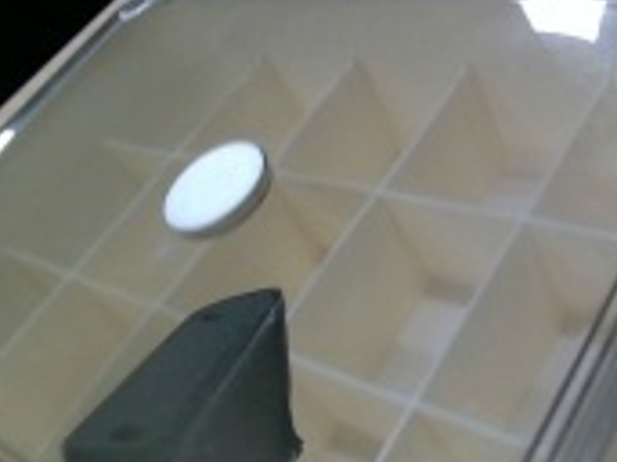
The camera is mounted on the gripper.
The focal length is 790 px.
How much more remote from the camera is the spot at <124, 229> than the spot at <579, 175>? Round it.

about 10 cm

So how far away from us is the spot at <73, 330> in this picture? Round it.

about 32 cm

So how much further back is the spot at <359, 117> than the spot at <600, 377>, then? Round it.

about 18 cm

What's the camera's distance to the lid @ <319, 218>? Round it.

about 29 cm

Which is the more distant of the spot at <423, 388> and the spot at <564, 413>?

the spot at <423, 388>

I'd like to know the distance between the spot at <423, 388> and the lid @ <319, 218>. Round it.

about 11 cm

